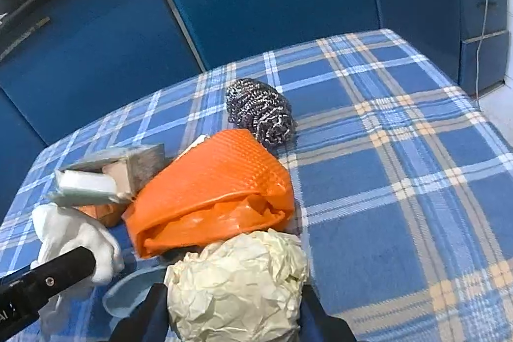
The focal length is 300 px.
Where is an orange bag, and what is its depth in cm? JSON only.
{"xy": [226, 187], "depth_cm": 13.9}
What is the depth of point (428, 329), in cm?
10.8
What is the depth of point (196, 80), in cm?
34.7
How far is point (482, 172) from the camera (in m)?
0.138
